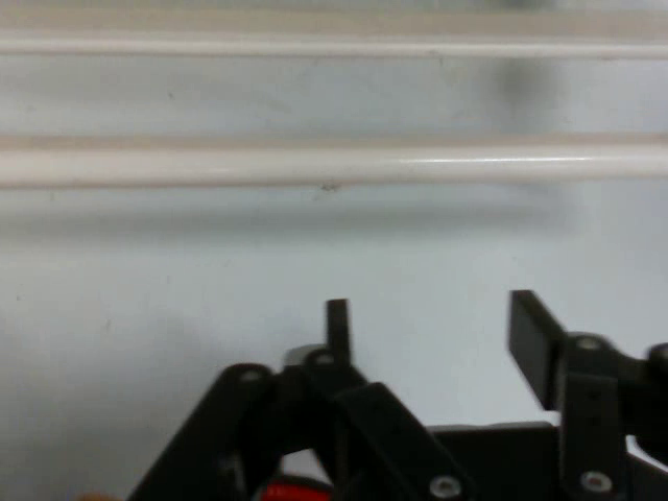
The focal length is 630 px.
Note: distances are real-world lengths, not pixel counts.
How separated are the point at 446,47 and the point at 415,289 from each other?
0.575ft

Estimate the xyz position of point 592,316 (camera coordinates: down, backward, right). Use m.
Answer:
(0.039, -0.366, 0.148)

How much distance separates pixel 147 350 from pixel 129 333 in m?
0.013

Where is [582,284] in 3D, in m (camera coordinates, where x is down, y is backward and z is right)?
(0.020, -0.361, 0.141)

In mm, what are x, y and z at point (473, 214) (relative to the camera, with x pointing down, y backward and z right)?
(-19, -345, 76)

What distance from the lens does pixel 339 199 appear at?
1.101ft

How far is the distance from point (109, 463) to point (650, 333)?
31.9 cm

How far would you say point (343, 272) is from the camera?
0.345 metres

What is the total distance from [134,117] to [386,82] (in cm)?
13.2

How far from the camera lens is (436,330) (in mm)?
359

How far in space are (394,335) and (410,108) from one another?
0.413 feet

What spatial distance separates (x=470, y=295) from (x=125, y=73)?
21.8cm

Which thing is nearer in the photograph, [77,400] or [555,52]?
[555,52]

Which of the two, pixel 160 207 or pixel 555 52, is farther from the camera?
pixel 160 207

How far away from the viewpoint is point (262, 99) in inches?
12.89

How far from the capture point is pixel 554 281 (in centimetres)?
35.9

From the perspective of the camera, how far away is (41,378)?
13.44 inches

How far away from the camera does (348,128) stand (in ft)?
1.097

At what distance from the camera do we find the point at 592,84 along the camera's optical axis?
1.119 ft

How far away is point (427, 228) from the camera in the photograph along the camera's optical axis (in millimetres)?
344
